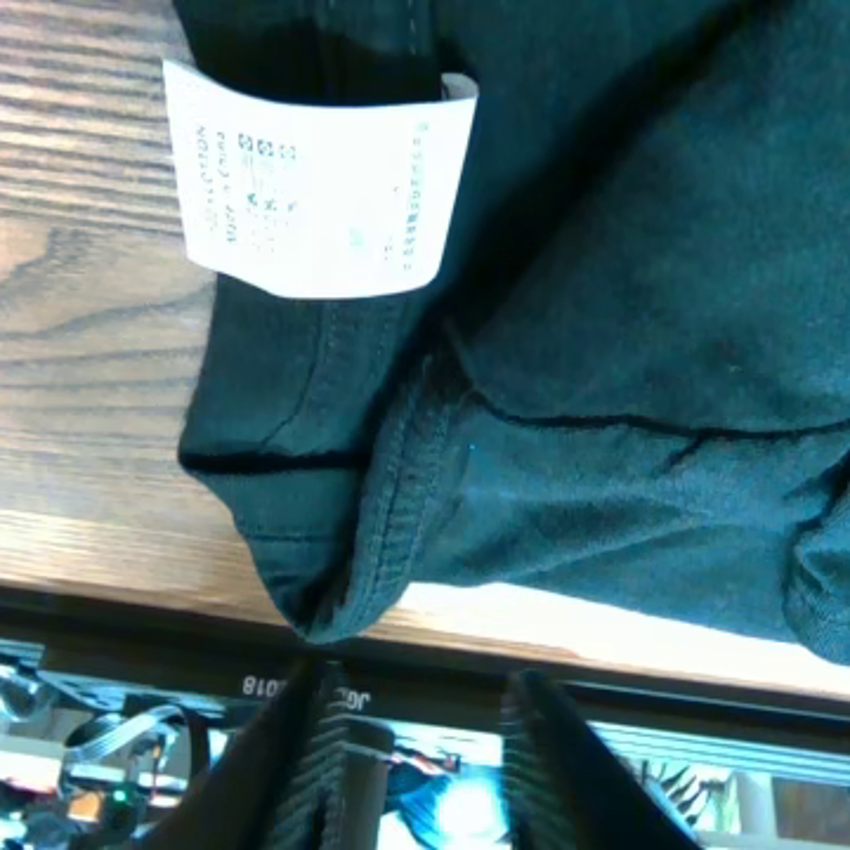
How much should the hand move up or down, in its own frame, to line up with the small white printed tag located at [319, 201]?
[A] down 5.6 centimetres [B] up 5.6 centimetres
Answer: B
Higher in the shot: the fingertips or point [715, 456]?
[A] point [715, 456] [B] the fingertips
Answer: A
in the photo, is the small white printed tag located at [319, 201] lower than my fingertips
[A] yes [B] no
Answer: B
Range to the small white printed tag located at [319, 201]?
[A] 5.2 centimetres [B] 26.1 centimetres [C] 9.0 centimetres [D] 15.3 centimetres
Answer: C
